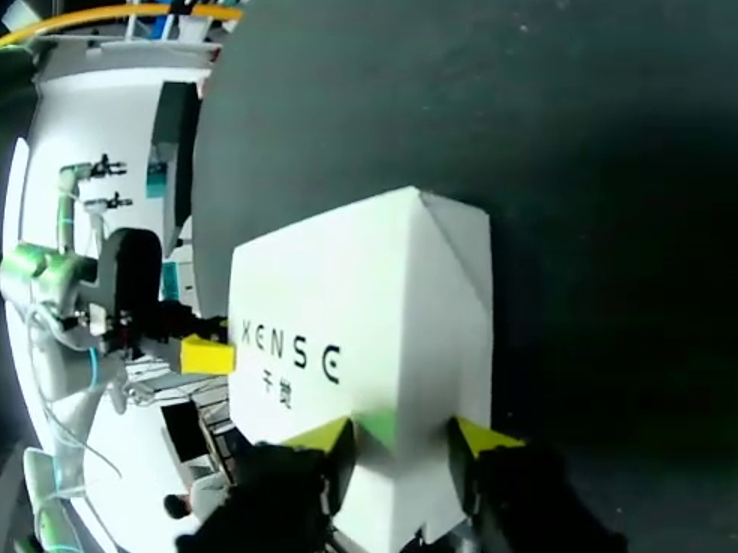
Input: Which one's nearer, the spot at pixel <387, 132> or the spot at pixel <302, 438>?
Output: The spot at pixel <302, 438>.
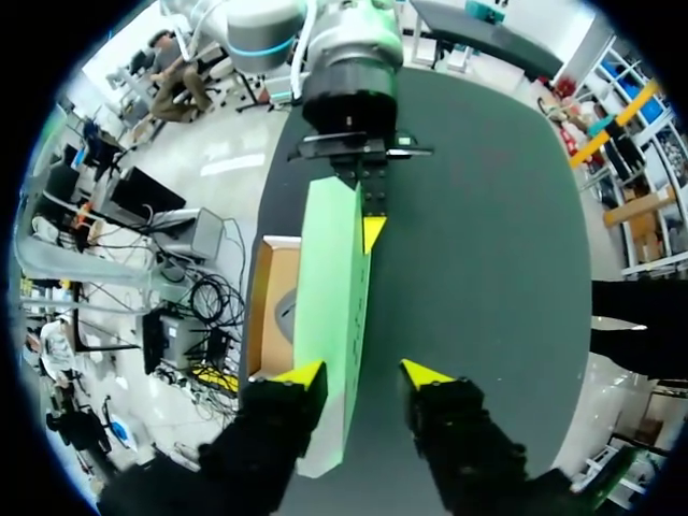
Input: Which one's nearer, the spot at pixel <241, 105> or the spot at pixel <280, 98>?
Output: The spot at pixel <280, 98>.
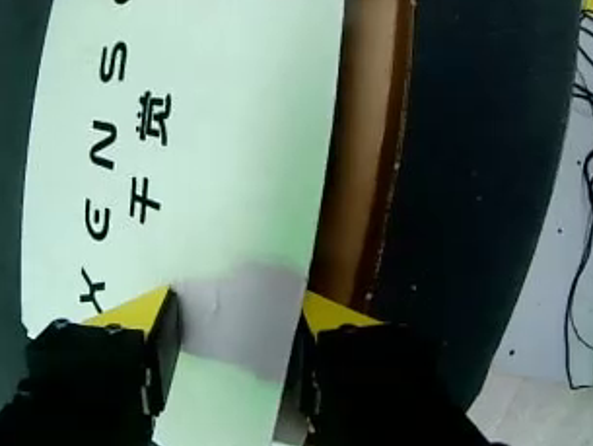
Input: Which one's nearer, the spot at pixel <129, 347> or the spot at pixel <86, 129>?
Output: The spot at pixel <129, 347>.
